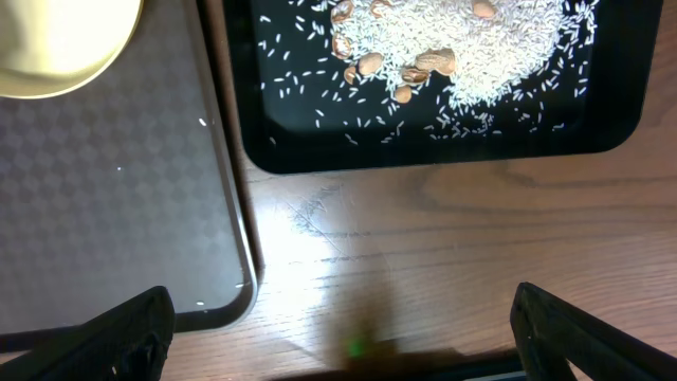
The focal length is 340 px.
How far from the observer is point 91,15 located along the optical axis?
241mm

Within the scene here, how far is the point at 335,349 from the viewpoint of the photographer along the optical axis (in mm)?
336

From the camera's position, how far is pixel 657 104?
0.27m

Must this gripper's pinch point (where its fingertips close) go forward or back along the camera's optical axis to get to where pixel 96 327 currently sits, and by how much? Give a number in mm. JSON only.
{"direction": "back", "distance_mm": 26}

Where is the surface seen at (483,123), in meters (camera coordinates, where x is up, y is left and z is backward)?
(0.052, -0.117, -0.269)

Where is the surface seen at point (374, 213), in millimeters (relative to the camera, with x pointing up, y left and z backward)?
(-21, -34, -294)

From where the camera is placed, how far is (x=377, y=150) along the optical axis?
271 mm

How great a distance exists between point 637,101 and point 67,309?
1.621 ft

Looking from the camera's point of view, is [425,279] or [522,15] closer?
[522,15]

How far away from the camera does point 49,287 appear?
0.30 m

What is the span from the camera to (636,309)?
33.1 centimetres

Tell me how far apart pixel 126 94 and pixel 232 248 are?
0.15 metres

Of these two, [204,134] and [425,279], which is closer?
[204,134]

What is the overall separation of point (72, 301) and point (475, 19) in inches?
16.20

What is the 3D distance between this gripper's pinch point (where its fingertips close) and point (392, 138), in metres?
0.20

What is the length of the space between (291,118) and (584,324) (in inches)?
9.01

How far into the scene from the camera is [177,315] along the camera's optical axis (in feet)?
1.03

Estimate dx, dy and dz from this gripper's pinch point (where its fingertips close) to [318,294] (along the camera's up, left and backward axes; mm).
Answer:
(-63, 15, -222)

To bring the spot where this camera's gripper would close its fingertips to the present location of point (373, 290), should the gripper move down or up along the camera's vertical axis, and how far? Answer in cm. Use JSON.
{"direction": "down", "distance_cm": 5.9}

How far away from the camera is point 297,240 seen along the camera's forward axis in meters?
0.30

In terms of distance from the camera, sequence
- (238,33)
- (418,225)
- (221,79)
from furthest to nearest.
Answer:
1. (418,225)
2. (221,79)
3. (238,33)

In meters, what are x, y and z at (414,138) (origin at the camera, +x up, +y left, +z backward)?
(0.040, -0.062, -0.272)

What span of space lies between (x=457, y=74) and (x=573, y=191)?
14.7 cm

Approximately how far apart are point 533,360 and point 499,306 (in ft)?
0.89

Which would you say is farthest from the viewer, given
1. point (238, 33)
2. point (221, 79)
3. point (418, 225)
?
point (418, 225)

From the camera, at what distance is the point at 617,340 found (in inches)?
2.49

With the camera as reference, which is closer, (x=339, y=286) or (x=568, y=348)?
(x=568, y=348)
